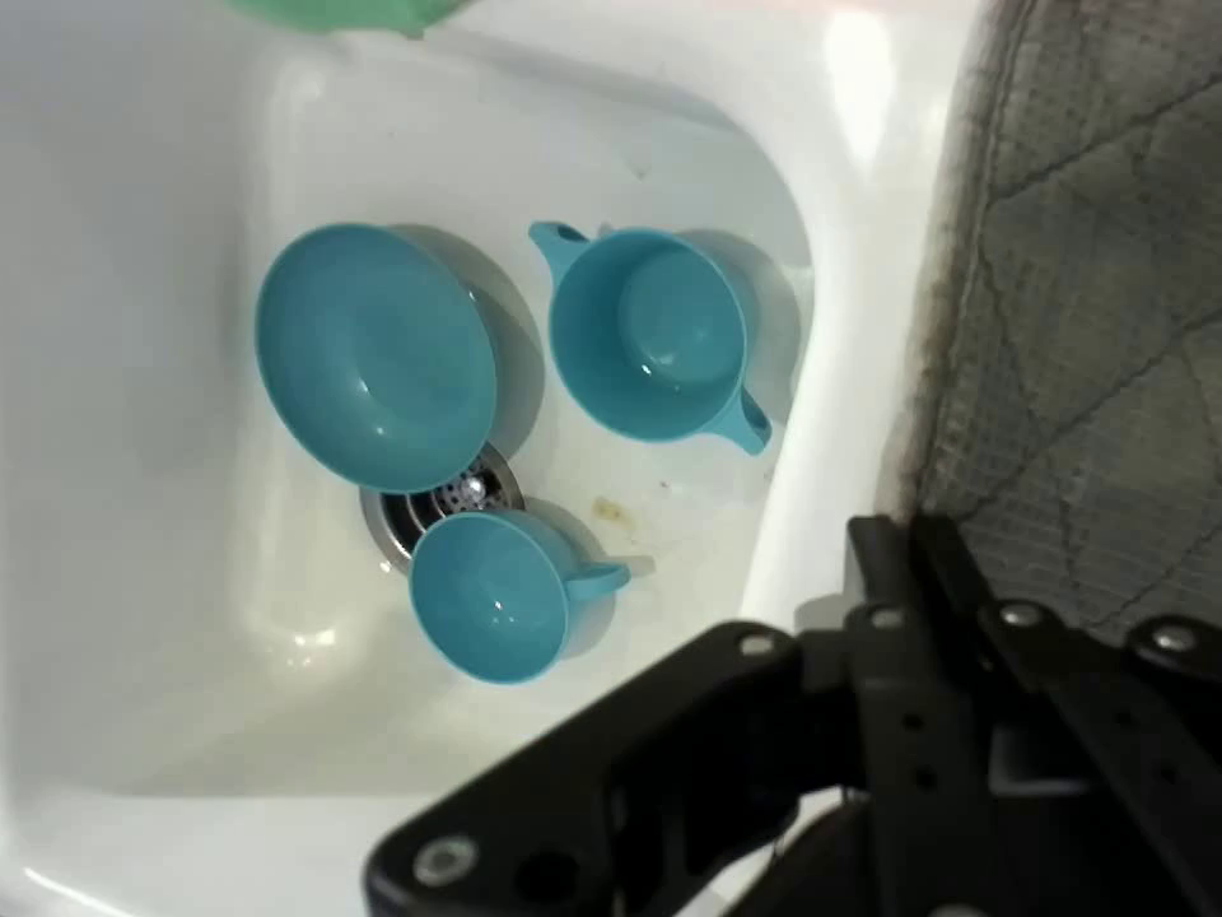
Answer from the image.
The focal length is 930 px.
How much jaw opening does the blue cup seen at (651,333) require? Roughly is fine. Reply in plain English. The breadth of the blue cup seen at (651,333) is about 0.09 m.
